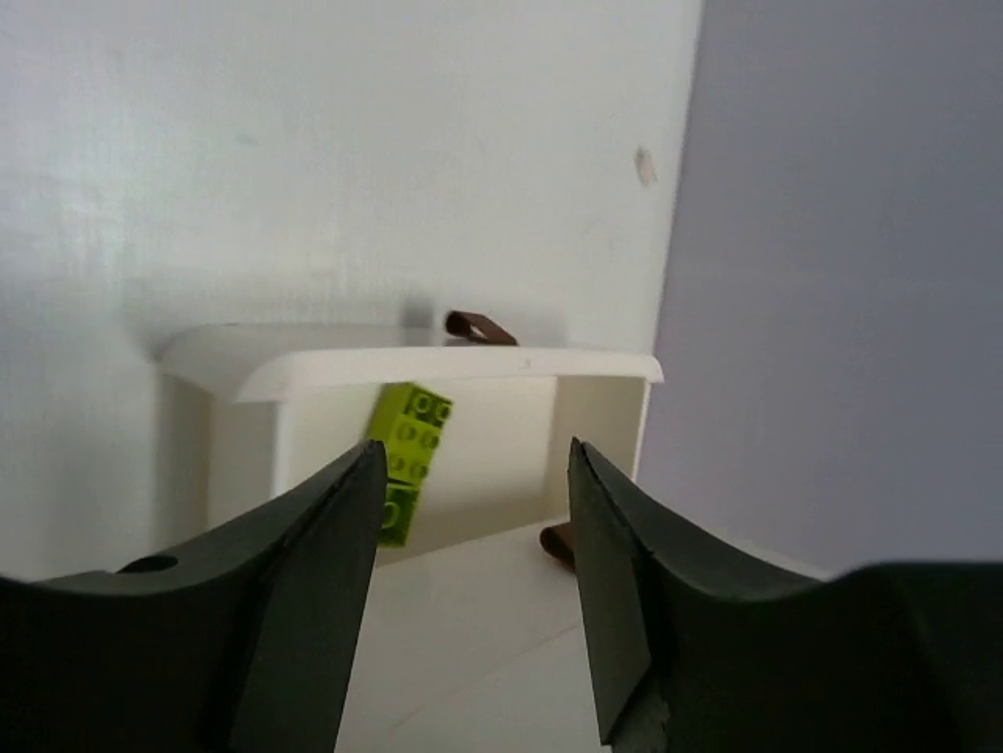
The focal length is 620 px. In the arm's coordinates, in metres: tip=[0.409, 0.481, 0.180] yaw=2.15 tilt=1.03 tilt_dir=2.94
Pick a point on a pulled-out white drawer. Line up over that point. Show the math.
Pulled-out white drawer: pixel (406, 364)
Going straight down, the gripper lands at: (286, 394)
Offset right in the image ≈ 0.051 m
Offset up in the image ≈ 0.003 m
Image right, in the arm's axes = (cos(yaw), sin(yaw)) = (cos(2.15), sin(2.15)) = (-0.547, 0.837)
Image up, in the arm's axes = (-sin(yaw), cos(yaw)) = (-0.837, -0.547)
Move = offset right × image right + offset up × image up = 0.051 × (-0.547, 0.837) + 0.003 × (-0.837, -0.547) = (-0.030, 0.041) m
Goal = tip + move = (0.409, 0.481) + (-0.030, 0.041) = (0.379, 0.522) m
Length of the move = √((-0.030)² + 0.041²) = 0.051 m
Already lined up (within 0.02 m)? 0.051 ≥ 0.02, so no
